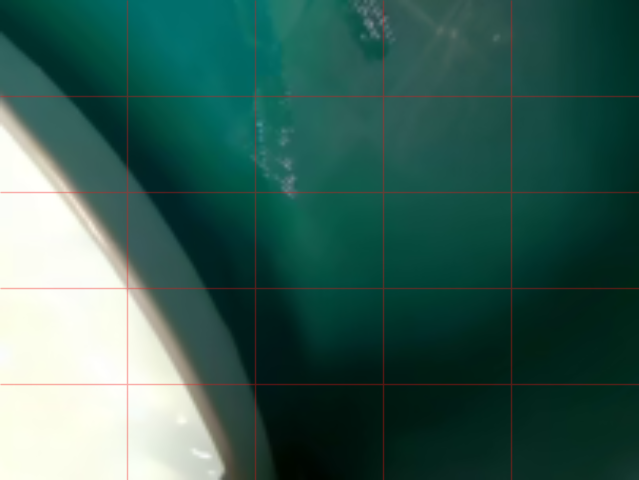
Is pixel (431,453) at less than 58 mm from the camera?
Nope

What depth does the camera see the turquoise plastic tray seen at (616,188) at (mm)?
69 mm

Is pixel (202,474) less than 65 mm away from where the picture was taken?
Nope

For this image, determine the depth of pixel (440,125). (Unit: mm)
72 mm

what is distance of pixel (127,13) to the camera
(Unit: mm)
79 mm

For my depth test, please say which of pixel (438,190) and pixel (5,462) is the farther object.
Pixel (5,462)

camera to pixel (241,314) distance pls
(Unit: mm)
86 mm

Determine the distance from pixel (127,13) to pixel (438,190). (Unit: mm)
41 mm

